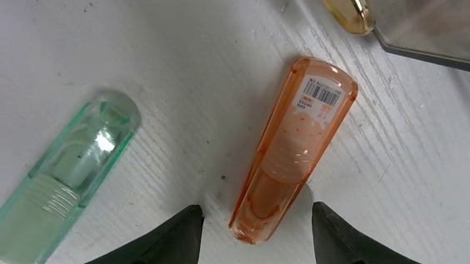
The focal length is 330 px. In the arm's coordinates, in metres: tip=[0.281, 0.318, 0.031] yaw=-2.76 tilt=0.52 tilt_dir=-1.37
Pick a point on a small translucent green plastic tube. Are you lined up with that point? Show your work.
Small translucent green plastic tube: at (45, 206)
Going straight down, the gripper lands at: (256, 209)
Error right in the picture ≈ -0.085 m
Error up in the picture ≈ 0.011 m
Picture right, in the arm's axes = (cos(yaw), sin(yaw)) = (cos(-2.76), sin(-2.76)) = (-0.928, -0.372)
Picture up, in the arm's axes = (-sin(yaw), cos(yaw)) = (0.372, -0.928)
Move = error right · picture right + error up · picture up = -0.085 · (-0.928, -0.372) + 0.011 · (0.372, -0.928) = (0.083, 0.021) m
Target = tip + move = (0.281, 0.318) + (0.083, 0.021) = (0.364, 0.339) m
Distance to move = √(0.083² + 0.021²) = 0.086 m
Lined up (within 0.02 m)? 0.086 ≥ 0.02, so no
